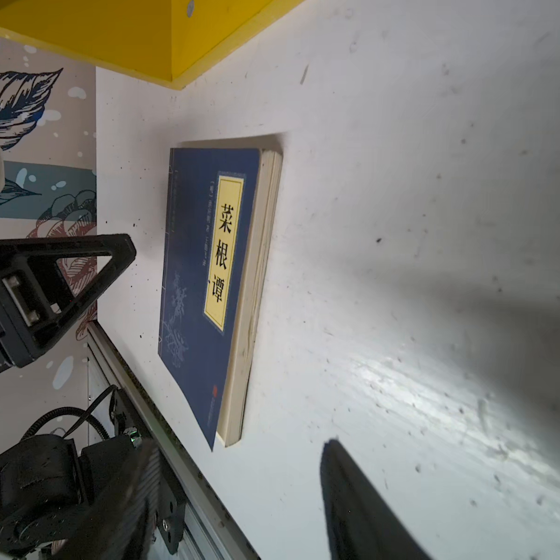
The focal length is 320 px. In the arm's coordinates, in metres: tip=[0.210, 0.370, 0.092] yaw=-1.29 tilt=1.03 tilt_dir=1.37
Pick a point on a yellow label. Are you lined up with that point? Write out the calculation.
Yellow label: at (227, 183)
Going straight down, the gripper lands at: (382, 392)
Gap right in the image: about -0.095 m
Gap up in the image: about 0.098 m
Image right, in the arm's axes = (cos(yaw), sin(yaw)) = (cos(-1.29), sin(-1.29)) = (0.277, -0.961)
Image up, in the arm's axes = (-sin(yaw), cos(yaw)) = (0.961, 0.277)
Move = gap right * image right + gap up * image up = -0.095 * (0.277, -0.961) + 0.098 * (0.961, 0.277) = (0.068, 0.118) m
Goal = tip + move = (0.210, 0.370) + (0.068, 0.118) = (0.278, 0.488) m
Length of the move = sqrt(0.068^2 + 0.118^2) = 0.136 m
Lined up (within 0.02 m)? 0.136 >= 0.02, so no
